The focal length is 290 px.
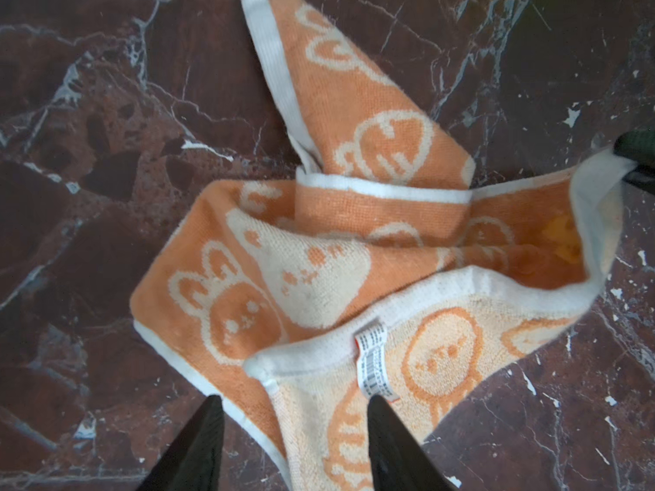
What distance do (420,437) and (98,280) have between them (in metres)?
0.19

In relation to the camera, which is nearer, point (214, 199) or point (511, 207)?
point (214, 199)

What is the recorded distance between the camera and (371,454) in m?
0.09

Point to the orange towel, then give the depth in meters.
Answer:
[332, 266], 0.121 meters

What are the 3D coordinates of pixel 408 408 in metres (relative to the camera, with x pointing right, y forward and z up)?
(0.040, 0.153, -0.077)

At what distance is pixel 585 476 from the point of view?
0.708ft

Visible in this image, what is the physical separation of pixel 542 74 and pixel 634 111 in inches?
2.71

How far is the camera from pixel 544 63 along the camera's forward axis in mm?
194

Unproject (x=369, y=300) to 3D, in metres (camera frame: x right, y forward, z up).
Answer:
(0.018, 0.132, -0.023)

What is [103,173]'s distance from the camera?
14.0cm

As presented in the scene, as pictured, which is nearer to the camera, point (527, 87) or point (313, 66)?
point (313, 66)

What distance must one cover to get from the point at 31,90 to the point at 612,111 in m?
0.34

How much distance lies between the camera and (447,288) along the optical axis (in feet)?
0.45

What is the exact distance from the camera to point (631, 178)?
0.475 feet

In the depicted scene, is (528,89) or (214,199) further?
(528,89)

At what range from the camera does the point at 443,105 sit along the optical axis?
180 millimetres

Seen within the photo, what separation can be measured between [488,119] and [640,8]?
122 millimetres

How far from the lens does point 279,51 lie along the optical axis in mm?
138
